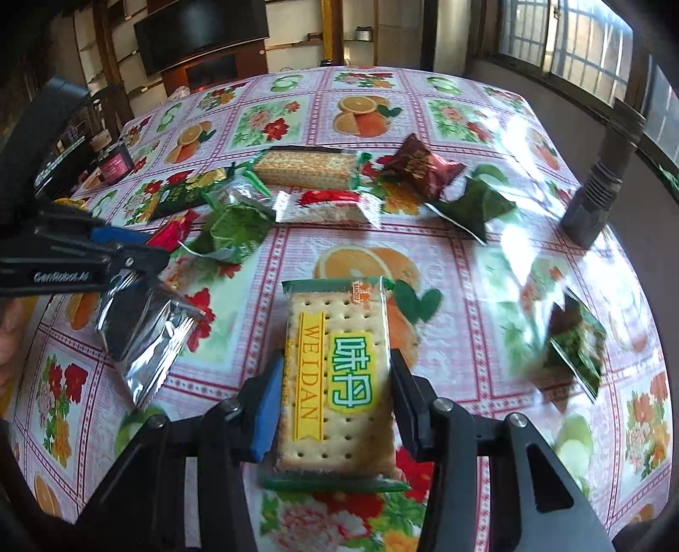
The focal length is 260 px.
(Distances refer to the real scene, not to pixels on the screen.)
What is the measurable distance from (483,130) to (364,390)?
0.319 m

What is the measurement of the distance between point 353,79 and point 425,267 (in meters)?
0.339

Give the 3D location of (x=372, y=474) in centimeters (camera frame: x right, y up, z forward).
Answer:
(1.3, -6.9, 7.9)

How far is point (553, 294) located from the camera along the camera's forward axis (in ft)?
0.466

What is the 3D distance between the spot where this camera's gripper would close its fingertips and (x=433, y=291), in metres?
0.069

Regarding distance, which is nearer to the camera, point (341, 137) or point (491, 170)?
point (491, 170)

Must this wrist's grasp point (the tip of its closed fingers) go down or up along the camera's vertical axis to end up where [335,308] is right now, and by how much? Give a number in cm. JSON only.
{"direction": "up", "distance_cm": 2.7}

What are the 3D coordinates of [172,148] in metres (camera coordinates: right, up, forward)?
(-0.243, 0.207, 0.292)

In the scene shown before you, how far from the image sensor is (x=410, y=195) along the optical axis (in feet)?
0.654

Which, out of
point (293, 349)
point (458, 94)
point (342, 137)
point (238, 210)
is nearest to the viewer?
point (293, 349)

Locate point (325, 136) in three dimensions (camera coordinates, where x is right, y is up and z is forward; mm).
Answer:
(-12, 165, 252)

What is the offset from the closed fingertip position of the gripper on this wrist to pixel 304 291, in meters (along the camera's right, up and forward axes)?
(-0.017, 0.035, 0.001)

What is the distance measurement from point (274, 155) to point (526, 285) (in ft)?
0.753

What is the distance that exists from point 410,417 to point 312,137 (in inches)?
10.99

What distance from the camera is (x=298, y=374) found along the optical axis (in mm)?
105

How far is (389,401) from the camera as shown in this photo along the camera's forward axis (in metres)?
0.096

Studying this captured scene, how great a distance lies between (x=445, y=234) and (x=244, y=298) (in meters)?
0.143

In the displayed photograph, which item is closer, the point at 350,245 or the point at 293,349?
the point at 293,349

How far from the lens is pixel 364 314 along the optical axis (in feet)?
0.395

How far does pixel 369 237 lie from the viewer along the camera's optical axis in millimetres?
175

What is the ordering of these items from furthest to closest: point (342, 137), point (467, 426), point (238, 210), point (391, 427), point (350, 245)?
point (342, 137) > point (350, 245) > point (238, 210) > point (391, 427) > point (467, 426)

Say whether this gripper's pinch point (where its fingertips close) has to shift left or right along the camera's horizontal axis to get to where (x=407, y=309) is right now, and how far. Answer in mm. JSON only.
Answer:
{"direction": "right", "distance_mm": 39}

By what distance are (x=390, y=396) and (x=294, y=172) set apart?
17.7cm

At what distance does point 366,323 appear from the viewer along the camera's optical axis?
0.385ft

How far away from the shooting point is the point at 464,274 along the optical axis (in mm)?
155

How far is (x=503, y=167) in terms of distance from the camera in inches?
8.49

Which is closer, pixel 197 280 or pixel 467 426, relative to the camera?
pixel 467 426
